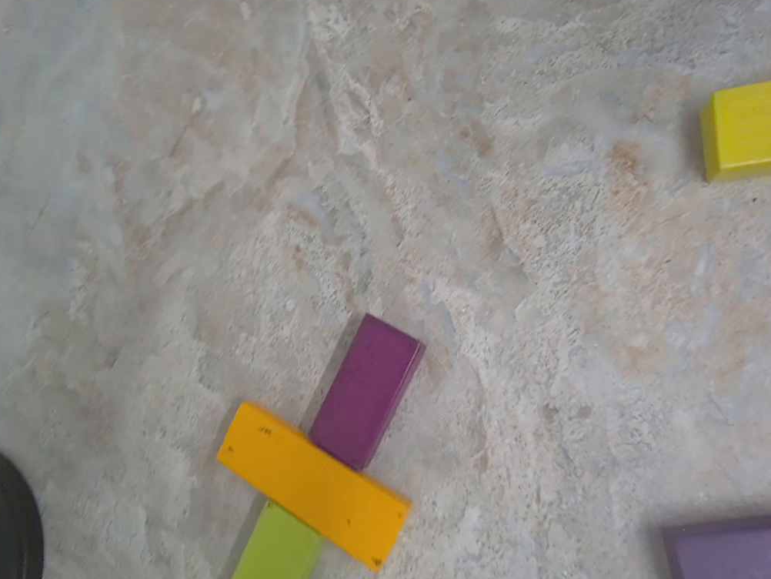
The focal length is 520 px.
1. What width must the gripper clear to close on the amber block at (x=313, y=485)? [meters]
0.030
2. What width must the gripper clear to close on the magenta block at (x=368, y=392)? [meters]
0.030
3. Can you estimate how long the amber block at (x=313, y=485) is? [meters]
0.088
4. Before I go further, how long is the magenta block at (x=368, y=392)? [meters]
0.059
